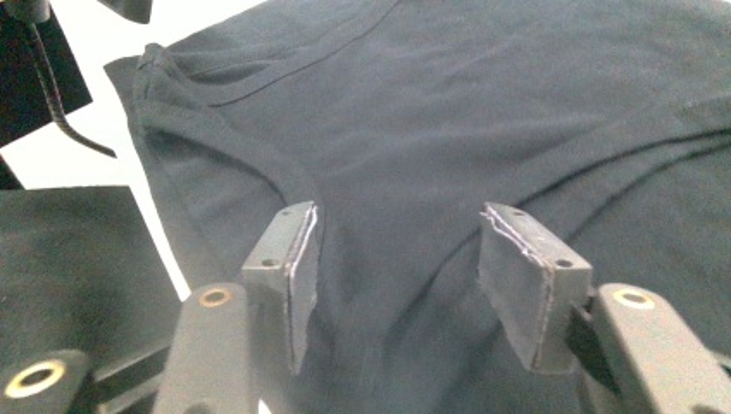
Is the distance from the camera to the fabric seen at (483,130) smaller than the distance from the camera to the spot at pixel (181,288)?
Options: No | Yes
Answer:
No
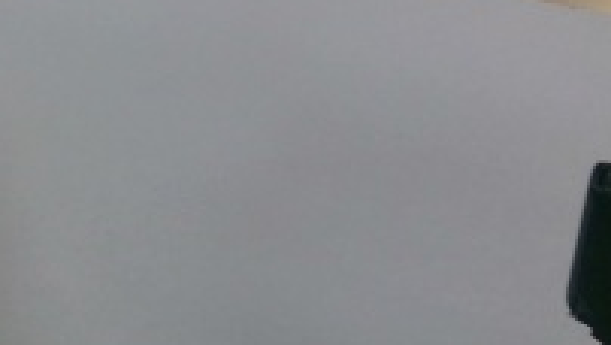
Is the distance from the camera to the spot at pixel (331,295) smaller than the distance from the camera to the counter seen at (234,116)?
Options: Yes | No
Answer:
Yes
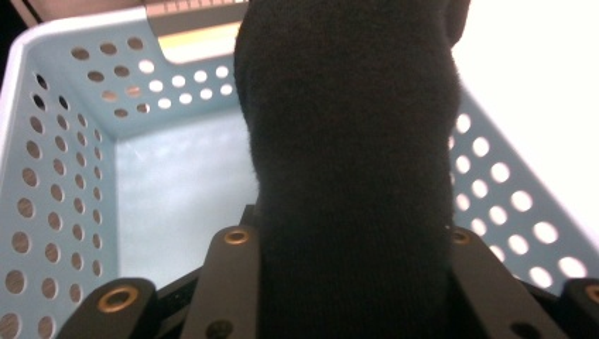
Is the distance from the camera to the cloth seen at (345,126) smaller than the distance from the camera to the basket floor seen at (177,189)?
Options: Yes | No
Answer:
Yes
